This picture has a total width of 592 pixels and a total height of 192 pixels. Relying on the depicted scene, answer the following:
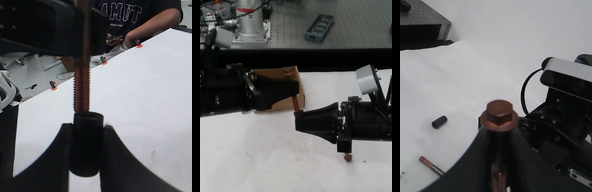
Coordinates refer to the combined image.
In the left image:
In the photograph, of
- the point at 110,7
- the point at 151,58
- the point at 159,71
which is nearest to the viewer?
the point at 159,71

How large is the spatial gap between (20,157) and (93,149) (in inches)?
15.48

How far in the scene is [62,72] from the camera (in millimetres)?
2443

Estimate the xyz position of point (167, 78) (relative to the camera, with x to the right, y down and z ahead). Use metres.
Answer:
(0.172, -0.043, 0.483)

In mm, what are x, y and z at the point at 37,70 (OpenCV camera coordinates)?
(-859, -364, 2811)

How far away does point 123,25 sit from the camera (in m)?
0.949

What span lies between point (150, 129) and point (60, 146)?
31.2 centimetres

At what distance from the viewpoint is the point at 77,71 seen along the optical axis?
0.102 meters

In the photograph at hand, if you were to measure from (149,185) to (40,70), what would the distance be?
286.9 centimetres

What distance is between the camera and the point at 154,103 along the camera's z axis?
427 mm

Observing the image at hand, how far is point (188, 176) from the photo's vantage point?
28.8cm

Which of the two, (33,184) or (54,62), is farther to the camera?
(54,62)

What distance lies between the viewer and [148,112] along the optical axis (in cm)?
41.2

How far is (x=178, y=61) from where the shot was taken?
52.2 centimetres

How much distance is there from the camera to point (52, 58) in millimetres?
2939

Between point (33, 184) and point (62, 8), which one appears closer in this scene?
point (33, 184)

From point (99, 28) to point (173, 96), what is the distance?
368 millimetres

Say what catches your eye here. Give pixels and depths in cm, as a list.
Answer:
- black sleeve [85, 148]: 11.0 cm
